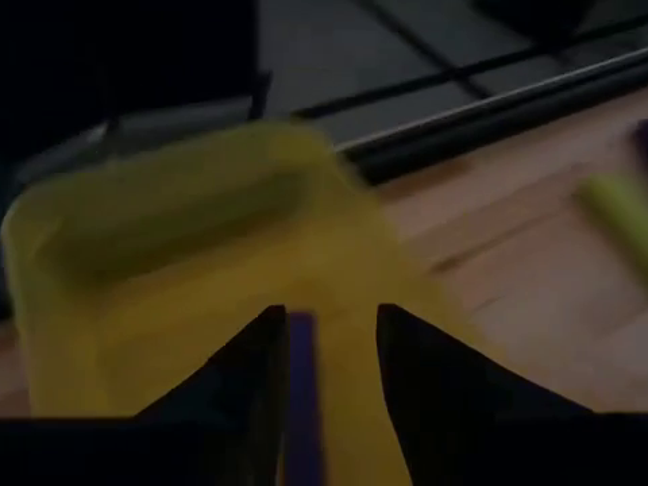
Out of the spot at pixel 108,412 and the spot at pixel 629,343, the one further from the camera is the spot at pixel 629,343.
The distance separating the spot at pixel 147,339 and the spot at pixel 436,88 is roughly 197.9cm.
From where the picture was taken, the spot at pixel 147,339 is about 19.2cm away.
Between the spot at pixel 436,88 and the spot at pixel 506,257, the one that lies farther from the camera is the spot at pixel 436,88.
